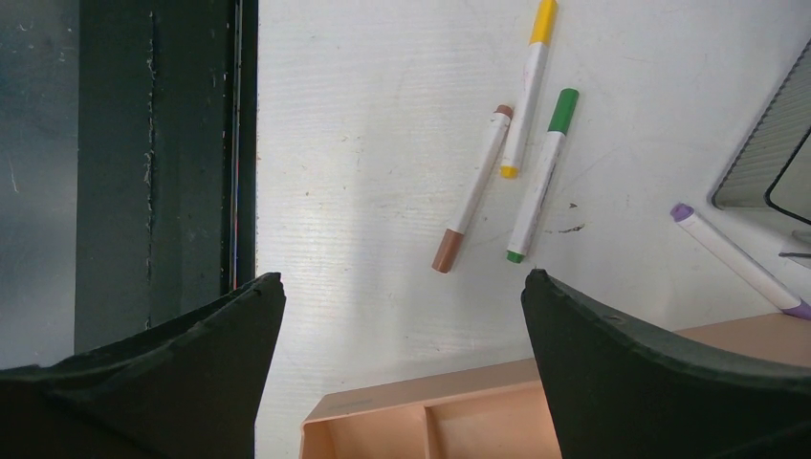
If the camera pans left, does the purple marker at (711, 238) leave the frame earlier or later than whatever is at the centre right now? earlier
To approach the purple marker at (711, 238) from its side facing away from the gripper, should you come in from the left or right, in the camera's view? right
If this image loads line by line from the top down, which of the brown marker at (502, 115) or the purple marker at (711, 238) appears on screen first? the brown marker
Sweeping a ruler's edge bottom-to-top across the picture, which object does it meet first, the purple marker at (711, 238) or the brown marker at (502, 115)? the purple marker
